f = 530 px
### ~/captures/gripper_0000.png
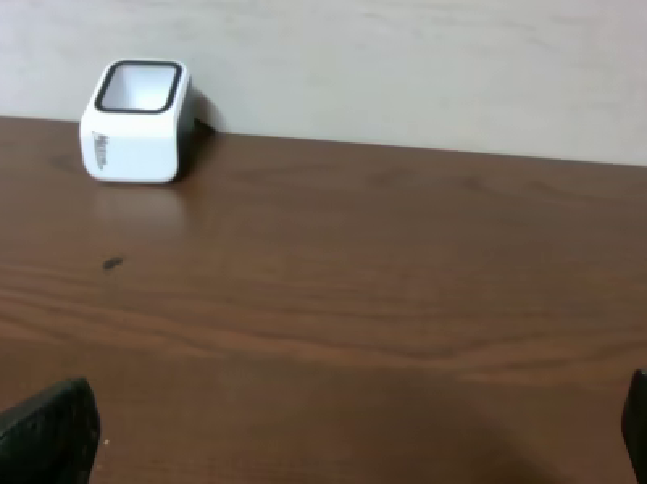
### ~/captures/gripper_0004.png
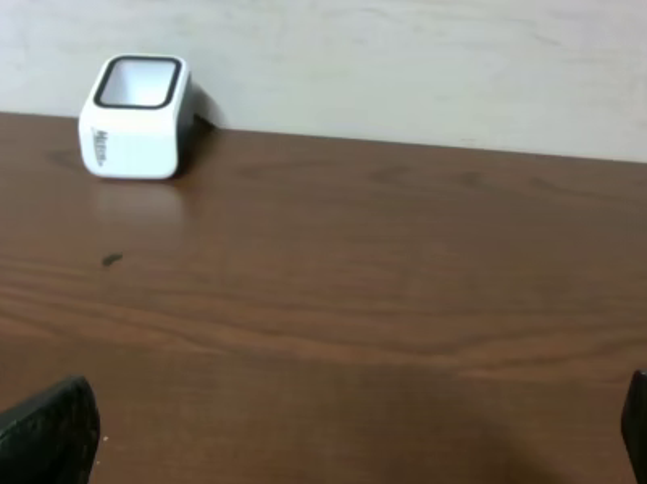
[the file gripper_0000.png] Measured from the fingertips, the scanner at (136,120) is 440mm away.
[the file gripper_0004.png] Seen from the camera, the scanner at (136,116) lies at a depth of 467mm.
